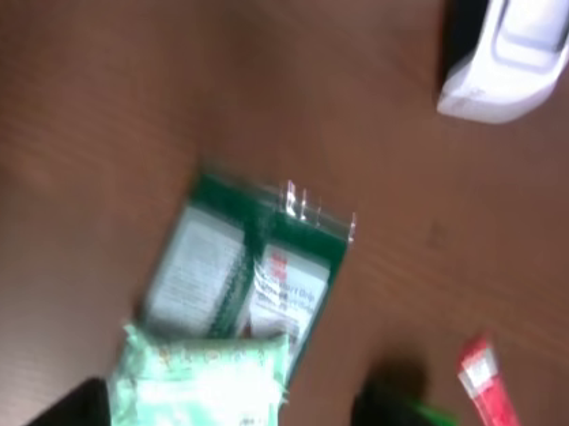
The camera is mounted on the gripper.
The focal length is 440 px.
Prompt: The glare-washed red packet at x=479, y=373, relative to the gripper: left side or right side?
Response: right

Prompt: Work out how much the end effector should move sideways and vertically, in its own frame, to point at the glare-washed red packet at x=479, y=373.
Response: 0.234 meters to the right, then 0.213 meters down

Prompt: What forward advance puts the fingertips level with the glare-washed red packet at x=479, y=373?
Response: 0.243 meters

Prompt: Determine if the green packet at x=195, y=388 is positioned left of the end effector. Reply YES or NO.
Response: YES

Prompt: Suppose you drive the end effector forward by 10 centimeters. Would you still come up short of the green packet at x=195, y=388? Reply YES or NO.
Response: YES

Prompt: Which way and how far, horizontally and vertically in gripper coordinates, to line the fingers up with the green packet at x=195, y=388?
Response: 0.023 meters to the left, then 0.160 meters down

